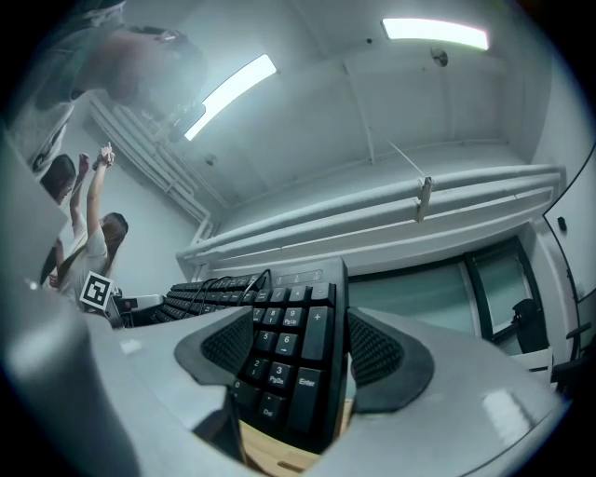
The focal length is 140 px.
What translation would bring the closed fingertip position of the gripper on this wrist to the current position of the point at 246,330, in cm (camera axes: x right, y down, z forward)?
(-2.6, 0.7, -2.9)

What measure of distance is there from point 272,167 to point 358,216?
1.687m

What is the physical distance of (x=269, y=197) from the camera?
87.70 inches

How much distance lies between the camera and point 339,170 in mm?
1767

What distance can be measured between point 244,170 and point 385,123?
206.6 cm

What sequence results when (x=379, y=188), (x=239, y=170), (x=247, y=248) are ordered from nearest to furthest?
(x=379, y=188) < (x=247, y=248) < (x=239, y=170)

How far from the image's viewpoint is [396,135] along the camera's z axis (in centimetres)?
130.3

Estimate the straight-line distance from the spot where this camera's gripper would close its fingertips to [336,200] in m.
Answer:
0.866

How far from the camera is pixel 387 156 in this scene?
1513 mm

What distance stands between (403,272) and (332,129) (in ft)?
5.589

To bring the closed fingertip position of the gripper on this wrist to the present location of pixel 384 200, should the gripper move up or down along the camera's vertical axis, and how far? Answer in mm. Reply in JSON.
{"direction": "up", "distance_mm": 255}

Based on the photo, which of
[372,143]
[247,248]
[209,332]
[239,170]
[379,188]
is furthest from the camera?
[239,170]

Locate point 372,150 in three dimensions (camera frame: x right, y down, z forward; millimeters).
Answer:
(944, -1106, 1505)

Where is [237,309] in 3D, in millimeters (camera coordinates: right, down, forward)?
(-37, 44, 76)

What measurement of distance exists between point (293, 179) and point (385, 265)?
1.790 meters

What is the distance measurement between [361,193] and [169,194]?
269.4 centimetres

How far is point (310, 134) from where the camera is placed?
153.3 cm

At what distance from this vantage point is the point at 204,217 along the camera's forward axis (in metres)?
2.222

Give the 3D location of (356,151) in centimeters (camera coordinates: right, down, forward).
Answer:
(77.5, -114.2, 162.4)

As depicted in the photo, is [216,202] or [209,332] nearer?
[209,332]

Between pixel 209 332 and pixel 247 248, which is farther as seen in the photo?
pixel 247 248

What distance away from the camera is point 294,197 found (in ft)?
6.164

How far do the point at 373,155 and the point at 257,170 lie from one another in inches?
66.17

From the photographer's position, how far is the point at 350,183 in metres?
1.529

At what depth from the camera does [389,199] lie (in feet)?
2.242

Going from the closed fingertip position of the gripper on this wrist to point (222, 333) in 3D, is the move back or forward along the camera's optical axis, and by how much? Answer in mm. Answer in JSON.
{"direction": "back", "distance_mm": 49}

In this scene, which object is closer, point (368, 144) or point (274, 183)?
point (368, 144)
